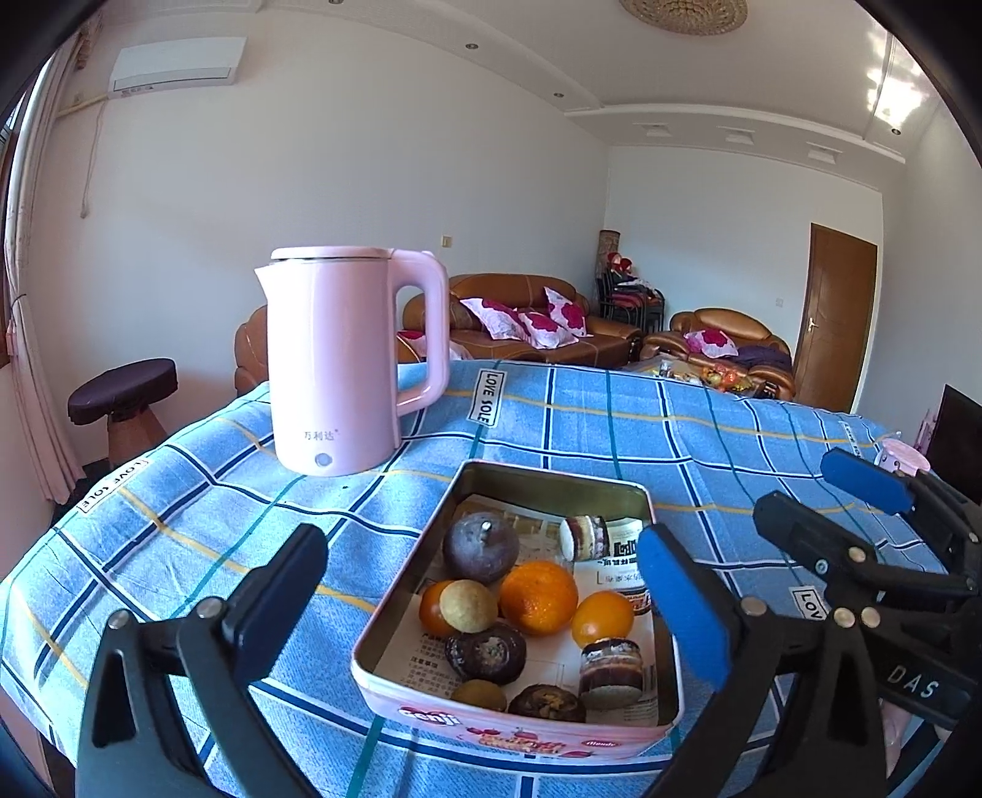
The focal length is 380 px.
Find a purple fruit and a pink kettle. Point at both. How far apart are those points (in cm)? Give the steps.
Purple fruit: pixel (480, 548), depth ≈ 21.7 cm
Pink kettle: pixel (350, 363), depth ≈ 32.6 cm
Difference in the image plane ≈ 17.5 cm
Depth difference = 32.6 − 21.7 = 10.9 cm
Total distance = √(difference in the image plane² + depth difference²) = √(17.5² + 10.9²) = 20.6 cm
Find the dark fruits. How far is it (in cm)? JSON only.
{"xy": [487, 654], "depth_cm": 16.4}
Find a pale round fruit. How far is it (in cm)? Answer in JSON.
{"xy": [468, 606], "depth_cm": 16.7}
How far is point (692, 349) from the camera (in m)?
3.02
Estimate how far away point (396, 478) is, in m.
0.34
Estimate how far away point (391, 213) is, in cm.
222.9
